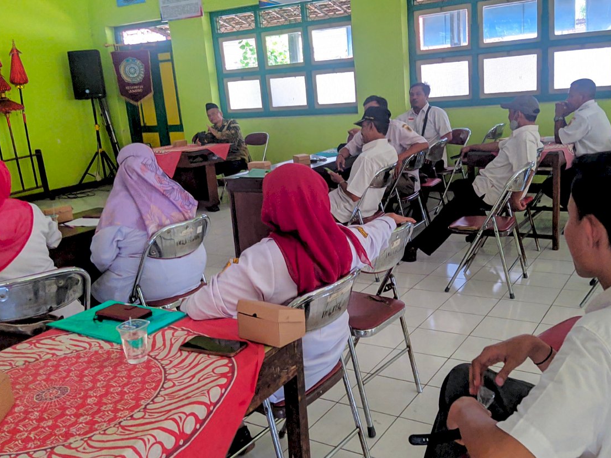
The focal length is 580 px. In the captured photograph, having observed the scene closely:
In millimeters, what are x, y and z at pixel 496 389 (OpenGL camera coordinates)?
(483, -405, -1450)

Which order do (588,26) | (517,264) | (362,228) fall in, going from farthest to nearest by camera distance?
(588,26), (517,264), (362,228)

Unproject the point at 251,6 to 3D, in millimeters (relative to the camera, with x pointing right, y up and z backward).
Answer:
(-699, 2892, -7592)

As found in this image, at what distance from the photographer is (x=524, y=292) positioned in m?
3.55

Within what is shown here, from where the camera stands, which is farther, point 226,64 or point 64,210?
point 226,64

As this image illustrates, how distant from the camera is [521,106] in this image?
402 cm

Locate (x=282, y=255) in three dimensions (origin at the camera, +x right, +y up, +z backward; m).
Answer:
(-0.07, -0.08, -1.78)

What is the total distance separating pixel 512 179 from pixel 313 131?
4.52m

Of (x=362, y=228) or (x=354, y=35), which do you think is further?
(x=354, y=35)

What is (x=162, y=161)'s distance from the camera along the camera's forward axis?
20.8 ft

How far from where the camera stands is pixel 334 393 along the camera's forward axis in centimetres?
256

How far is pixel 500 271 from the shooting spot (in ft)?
13.1

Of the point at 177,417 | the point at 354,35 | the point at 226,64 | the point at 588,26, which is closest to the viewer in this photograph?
the point at 177,417

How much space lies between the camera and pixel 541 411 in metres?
0.86

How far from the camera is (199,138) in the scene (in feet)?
24.1

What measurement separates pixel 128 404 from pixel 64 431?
0.13 metres

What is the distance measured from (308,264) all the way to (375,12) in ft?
18.5

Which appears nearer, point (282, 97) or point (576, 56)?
point (576, 56)

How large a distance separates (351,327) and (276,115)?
241 inches

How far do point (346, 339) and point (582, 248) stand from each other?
3.49ft

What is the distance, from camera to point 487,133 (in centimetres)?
599

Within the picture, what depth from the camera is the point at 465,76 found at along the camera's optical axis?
6560 millimetres

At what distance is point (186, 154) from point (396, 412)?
4730 mm
